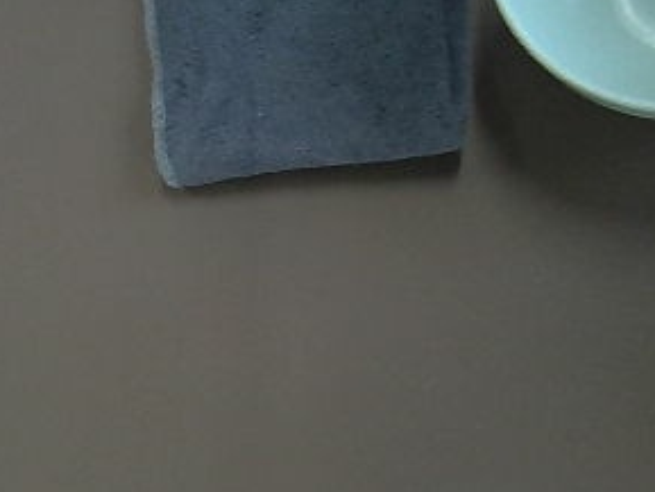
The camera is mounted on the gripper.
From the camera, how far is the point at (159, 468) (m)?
0.41 m.
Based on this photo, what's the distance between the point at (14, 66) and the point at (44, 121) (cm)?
I'd say 3 cm.
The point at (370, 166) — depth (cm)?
41 cm, roughly.
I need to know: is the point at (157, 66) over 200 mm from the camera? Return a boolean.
True
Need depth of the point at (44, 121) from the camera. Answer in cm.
It's about 46 cm away.
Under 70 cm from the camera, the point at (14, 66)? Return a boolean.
True
